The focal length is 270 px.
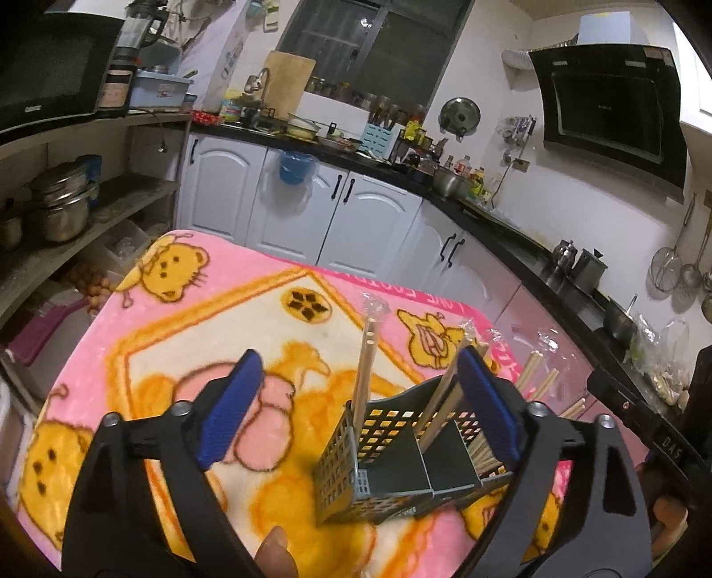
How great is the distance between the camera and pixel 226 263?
0.474 m

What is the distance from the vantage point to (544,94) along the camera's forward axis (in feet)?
3.067

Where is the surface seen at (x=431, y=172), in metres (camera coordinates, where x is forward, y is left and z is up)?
(1.506, -0.454, 0.662)

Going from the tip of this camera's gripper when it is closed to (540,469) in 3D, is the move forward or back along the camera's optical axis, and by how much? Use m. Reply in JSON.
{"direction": "back", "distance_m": 0.086}

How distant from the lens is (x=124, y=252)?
2.526 ft

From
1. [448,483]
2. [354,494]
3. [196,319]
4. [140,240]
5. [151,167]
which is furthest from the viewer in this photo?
[151,167]

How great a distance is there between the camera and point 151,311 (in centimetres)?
31.1

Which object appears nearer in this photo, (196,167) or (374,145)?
(196,167)

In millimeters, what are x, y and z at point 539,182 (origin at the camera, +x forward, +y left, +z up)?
(1231, -1047, 578)

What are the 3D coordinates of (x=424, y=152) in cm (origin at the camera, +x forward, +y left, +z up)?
(164.9, -46.1, 87.6)

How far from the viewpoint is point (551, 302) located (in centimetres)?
53.3

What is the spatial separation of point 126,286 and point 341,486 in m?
0.410

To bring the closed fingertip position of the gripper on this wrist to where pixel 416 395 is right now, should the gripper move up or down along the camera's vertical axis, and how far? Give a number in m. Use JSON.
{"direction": "down", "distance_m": 0.050}

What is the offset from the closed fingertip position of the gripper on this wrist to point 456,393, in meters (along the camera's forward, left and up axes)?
(0.057, -0.077, -0.049)

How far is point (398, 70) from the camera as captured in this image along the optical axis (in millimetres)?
1487

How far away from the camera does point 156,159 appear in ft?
3.359

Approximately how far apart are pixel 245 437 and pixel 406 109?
1995 millimetres

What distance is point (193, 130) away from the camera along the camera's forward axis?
1.004m

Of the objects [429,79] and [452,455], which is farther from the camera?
[429,79]

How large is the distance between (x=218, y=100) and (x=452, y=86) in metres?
1.581

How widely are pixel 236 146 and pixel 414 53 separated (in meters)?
1.439

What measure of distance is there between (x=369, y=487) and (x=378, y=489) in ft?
0.068

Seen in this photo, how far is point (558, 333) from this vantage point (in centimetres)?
50.7

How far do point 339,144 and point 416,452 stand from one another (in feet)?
4.827

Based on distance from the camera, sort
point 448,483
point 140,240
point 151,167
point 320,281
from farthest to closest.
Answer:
1. point 151,167
2. point 140,240
3. point 320,281
4. point 448,483

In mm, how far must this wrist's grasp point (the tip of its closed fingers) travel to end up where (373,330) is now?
25

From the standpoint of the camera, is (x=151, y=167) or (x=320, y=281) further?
(x=151, y=167)
